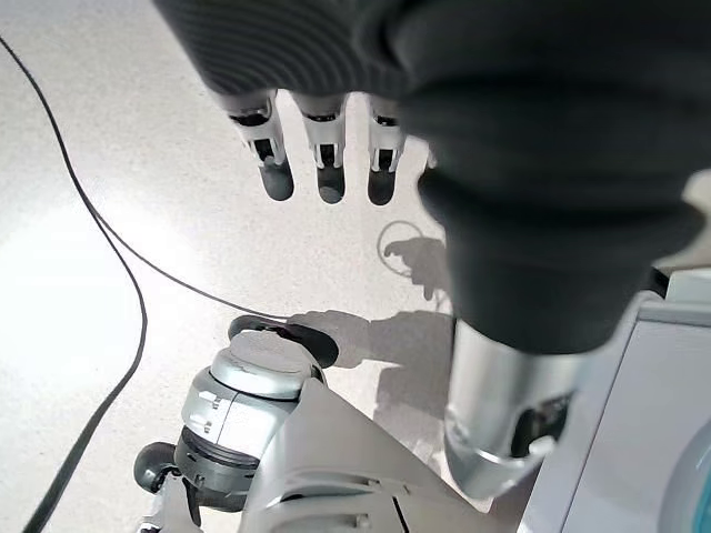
range the point at 32,461 to the point at 56,399 (centimetres):
9.6
the point at 629,386 camera range (centimetres):
56.3
distance from camera to the point at 76,76 (centimetres):
55.1
measured depth of the point at 56,399 (centimetres):
52.7
the point at 326,274 depth estimate (centimetres):
66.2
the point at 100,248 / the point at 326,274 distance (centimetres):
37.3
